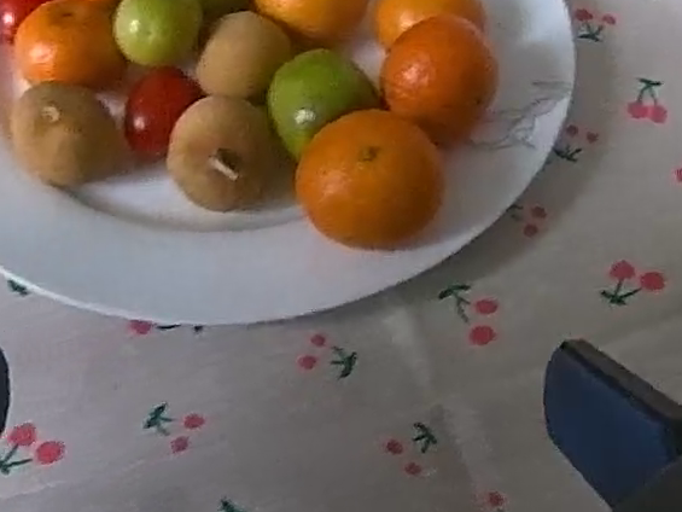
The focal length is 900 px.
Hit the white plate near (122,245) sideways toward the farthest side edge of the frame. Which way is that, left or right? right
If a label said the orange near (371,180) is longer than the white plate near (122,245), would the label be inaccurate? yes
